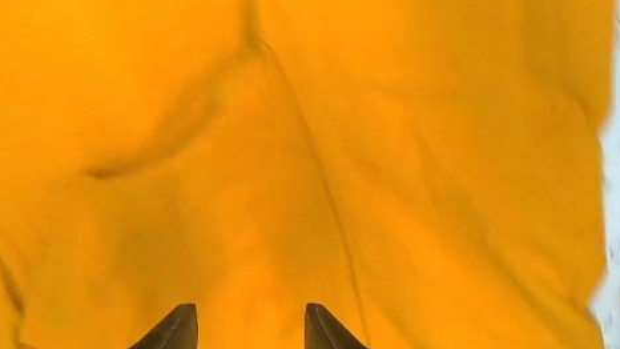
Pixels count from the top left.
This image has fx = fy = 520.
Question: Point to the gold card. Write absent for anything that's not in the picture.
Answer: absent

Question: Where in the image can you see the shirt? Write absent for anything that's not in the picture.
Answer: (228, 124)

